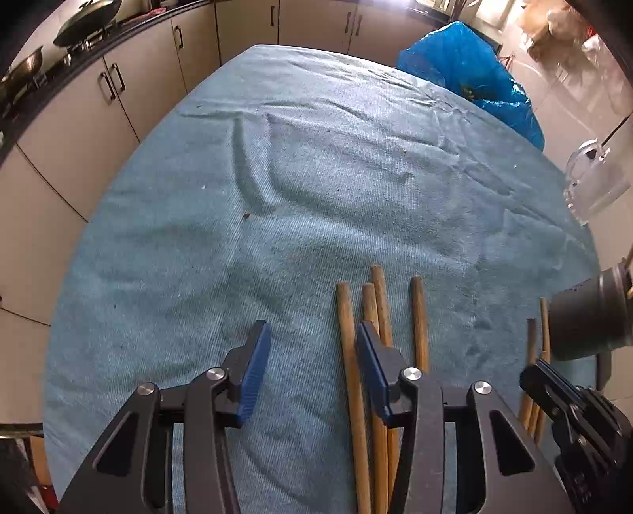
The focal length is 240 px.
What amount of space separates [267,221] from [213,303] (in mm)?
60

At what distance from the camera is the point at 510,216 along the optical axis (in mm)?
186

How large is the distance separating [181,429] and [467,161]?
1.079ft

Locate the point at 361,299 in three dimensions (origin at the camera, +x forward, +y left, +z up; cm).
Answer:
(13.9, -2.7, -2.0)

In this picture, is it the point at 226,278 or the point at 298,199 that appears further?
the point at 298,199

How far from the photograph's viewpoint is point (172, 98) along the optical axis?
783mm

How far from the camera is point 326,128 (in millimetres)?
191

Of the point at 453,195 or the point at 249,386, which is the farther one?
the point at 453,195

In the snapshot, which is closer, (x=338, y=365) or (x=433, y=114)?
(x=338, y=365)

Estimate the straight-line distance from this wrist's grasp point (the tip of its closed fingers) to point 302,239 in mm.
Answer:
54

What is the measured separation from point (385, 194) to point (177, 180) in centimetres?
15.8

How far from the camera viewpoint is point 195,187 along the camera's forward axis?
0.154m

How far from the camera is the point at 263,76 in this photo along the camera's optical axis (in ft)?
0.728

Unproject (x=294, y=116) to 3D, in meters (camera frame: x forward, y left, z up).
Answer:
(0.193, 0.018, 0.135)

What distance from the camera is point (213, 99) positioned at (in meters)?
0.196

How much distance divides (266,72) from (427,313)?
0.310 meters

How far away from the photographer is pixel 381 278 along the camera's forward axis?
14.2 cm

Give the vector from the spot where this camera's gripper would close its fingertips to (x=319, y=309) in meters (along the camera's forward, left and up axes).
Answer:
(0.004, -0.003, 0.010)

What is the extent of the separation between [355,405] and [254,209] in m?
0.132

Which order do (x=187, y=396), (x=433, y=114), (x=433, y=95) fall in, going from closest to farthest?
(x=187, y=396) → (x=433, y=114) → (x=433, y=95)

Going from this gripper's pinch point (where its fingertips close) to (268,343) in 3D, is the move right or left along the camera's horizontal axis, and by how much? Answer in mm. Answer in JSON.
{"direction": "left", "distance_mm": 22}

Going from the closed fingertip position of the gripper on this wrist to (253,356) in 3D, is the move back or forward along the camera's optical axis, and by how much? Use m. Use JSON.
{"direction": "back", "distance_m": 0.040}

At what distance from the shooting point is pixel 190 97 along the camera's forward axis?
0.643 feet

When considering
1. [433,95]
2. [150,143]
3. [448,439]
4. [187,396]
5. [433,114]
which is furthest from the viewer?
[433,95]

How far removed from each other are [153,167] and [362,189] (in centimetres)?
17.0

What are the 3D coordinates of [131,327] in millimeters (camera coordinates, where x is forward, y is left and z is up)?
(114, 112, -39)

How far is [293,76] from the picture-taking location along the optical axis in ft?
0.741
